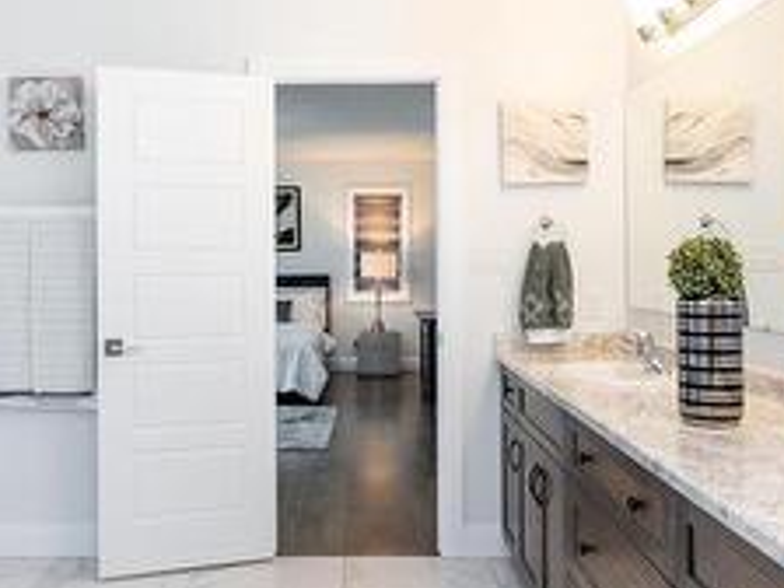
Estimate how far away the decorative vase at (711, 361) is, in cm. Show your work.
Edges: (711, 298), (711, 424)
Real span ≈ 28.9 cm
Span in pixels = 424 - 298 = 126 px
Focal length ≈ 740 px
Depth = focal length * real span / span in pixels = 740 * 28.9 / 126 = 169.7 cm
